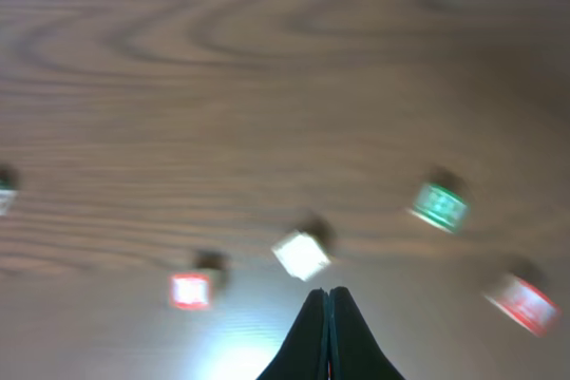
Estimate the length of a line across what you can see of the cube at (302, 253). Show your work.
Actual size: about 3.9 cm
Endpoints: (284, 267), (319, 242)
Size in pixels = sqrt((319 - 284)^2 + (267 - 242)^2) = 43 px
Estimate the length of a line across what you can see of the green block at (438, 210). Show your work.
Actual size: about 3.2 cm
Endpoints: (432, 223), (449, 190)
Size in pixels = sqrt((449 - 432)^2 + (223 - 190)^2) = 37 px
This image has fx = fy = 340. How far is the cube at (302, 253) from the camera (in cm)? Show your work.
Distance = focal length * actual size / size in pixels = 340 * 3.9 / 43 = 30.8 cm
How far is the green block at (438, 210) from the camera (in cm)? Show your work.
Distance = focal length * actual size / size in pixels = 340 * 3.2 / 37 = 29.4 cm
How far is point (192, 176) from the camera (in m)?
0.351
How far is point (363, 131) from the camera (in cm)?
33.9
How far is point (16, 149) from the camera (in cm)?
37.2
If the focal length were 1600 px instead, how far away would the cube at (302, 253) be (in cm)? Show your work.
Distance = focal length * actual size / size in pixels = 1600 * 3.9 / 43 = 145.1 cm
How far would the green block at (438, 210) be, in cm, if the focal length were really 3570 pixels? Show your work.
Distance = focal length * actual size / size in pixels = 3570 * 3.2 / 37 = 308.8 cm
